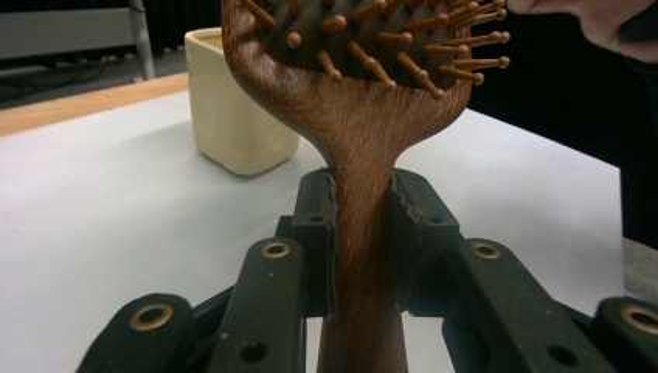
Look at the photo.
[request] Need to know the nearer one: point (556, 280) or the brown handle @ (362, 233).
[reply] brown handle @ (362, 233)
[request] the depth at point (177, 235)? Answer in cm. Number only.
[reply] 24.8
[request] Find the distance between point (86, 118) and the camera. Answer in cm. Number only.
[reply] 35.2
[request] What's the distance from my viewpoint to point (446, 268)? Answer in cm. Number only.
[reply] 7.3
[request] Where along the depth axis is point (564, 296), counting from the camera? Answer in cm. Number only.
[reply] 25.8
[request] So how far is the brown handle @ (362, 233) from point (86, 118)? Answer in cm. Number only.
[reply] 38.5
